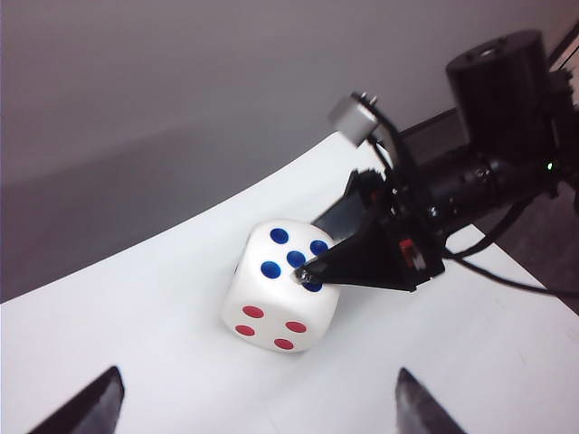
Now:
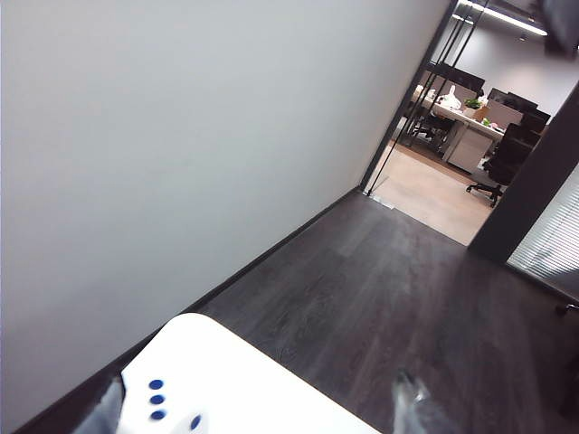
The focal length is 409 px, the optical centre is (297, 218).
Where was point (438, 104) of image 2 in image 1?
out of view
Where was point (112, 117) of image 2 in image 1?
out of view
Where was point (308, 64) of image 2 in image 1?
out of view
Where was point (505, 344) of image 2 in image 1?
out of view
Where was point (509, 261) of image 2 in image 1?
out of view
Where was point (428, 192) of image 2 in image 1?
out of view
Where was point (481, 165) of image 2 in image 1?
out of view
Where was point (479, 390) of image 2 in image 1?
out of view
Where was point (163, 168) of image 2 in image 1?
out of view
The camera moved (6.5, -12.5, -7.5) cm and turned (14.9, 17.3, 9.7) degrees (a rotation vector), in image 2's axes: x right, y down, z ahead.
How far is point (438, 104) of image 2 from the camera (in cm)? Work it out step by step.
Match in image 1: out of view, so can't triangulate
Depth by eye ≈ 474.9 cm
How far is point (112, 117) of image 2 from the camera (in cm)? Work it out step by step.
Match in image 1: out of view, so can't triangulate
Depth by eye ≈ 77.2 cm
